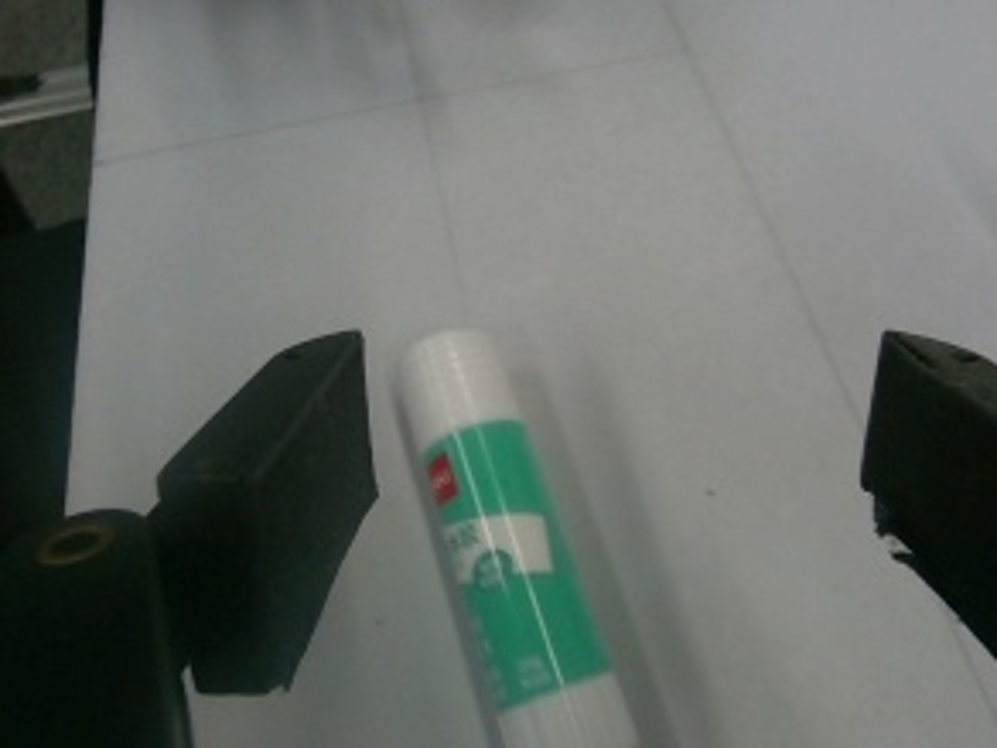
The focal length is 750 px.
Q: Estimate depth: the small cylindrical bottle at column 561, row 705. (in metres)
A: 0.14 m
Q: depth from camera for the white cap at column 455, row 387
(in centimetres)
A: 17 cm
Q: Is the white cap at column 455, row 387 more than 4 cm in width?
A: no
